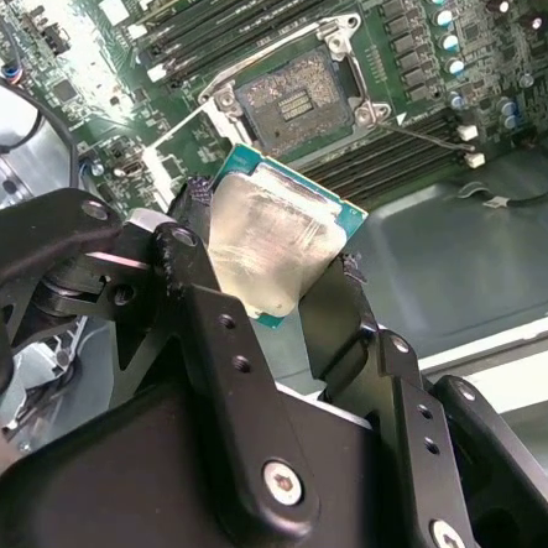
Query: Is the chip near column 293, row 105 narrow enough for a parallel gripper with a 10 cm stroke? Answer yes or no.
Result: Yes
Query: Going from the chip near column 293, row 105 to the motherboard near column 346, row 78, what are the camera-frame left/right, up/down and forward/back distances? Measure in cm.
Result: Right: 3.0 cm, then up: 1.3 cm, then back: 1.0 cm
